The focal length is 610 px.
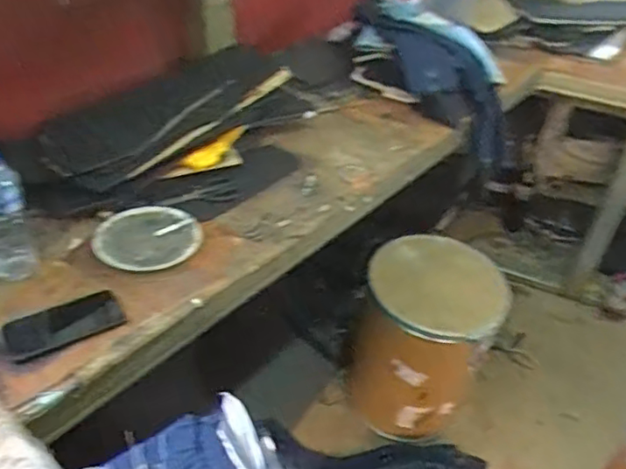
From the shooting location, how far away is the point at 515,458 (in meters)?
1.73

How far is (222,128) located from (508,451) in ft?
4.09

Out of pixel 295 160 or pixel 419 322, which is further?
pixel 419 322

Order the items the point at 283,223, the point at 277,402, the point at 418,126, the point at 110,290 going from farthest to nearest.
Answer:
the point at 277,402, the point at 418,126, the point at 283,223, the point at 110,290

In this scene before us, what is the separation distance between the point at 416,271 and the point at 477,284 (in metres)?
0.15

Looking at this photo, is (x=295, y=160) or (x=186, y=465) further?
(x=295, y=160)

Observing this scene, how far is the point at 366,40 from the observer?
4.910 ft

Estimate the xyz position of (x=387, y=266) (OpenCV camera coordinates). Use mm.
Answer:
(189, 81, 1541)

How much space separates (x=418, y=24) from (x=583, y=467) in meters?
1.30

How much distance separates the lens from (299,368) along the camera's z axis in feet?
6.03

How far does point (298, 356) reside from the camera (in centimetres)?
183.5

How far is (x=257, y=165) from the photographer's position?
1204mm

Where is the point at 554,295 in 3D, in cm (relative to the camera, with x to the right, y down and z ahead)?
(90.7, 22.8, 227.5)

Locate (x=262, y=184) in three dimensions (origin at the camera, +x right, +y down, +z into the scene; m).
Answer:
(-0.100, -0.099, 1.193)

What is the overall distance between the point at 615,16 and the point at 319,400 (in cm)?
163.3

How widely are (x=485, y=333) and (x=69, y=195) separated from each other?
974 mm

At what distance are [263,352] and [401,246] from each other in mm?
581

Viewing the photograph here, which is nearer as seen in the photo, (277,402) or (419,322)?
(419,322)

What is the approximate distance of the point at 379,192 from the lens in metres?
1.31

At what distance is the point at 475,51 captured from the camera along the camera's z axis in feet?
4.96

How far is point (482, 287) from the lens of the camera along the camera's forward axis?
1.47m

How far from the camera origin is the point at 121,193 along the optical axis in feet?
3.58

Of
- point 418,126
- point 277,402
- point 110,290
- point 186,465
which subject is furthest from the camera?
point 277,402
